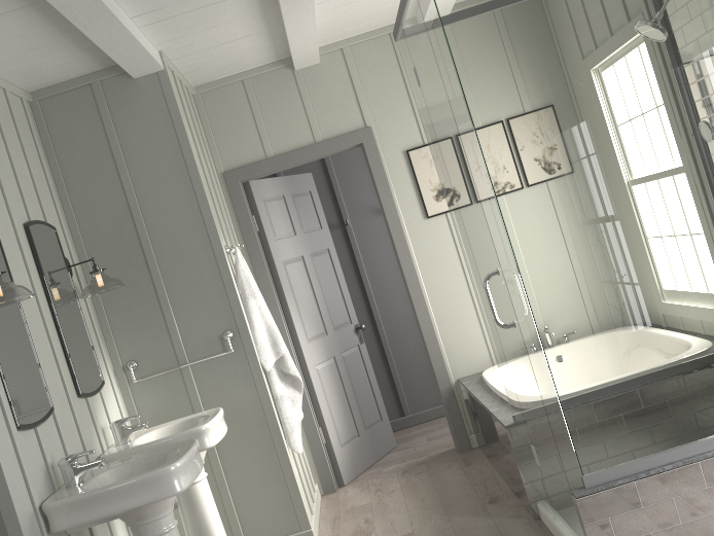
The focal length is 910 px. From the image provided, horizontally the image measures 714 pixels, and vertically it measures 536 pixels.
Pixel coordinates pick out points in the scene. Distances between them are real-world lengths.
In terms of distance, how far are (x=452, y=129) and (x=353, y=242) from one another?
12.4 ft

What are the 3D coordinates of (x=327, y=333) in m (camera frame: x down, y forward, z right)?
(0.45, 6.26, -0.20)

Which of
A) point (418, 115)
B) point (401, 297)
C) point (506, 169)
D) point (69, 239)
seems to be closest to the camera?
point (506, 169)

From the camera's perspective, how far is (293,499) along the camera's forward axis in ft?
16.0

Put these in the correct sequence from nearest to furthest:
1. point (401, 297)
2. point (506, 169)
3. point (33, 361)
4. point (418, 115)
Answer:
point (506, 169) → point (33, 361) → point (418, 115) → point (401, 297)

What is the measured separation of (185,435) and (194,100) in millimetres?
2591

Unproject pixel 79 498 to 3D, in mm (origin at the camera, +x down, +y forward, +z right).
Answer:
(836, 3257, -1006)

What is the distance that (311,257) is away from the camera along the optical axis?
6346 mm

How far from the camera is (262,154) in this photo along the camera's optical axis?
5.90 m

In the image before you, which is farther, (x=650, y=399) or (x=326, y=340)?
(x=326, y=340)

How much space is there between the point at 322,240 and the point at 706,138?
375 centimetres

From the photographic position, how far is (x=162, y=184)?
4864 mm

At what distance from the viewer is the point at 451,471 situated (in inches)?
218

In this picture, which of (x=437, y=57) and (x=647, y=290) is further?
(x=437, y=57)

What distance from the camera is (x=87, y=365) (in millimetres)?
4362

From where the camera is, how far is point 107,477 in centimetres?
366

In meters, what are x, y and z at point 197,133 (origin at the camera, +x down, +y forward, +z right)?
(-0.80, 5.39, -0.95)

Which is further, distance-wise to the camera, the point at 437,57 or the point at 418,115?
the point at 418,115

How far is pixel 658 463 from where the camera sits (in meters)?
3.04

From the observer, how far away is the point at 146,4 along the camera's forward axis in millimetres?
4067

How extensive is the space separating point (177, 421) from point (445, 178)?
6.05 ft

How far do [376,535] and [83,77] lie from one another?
288 centimetres

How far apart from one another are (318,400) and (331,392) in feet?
0.62
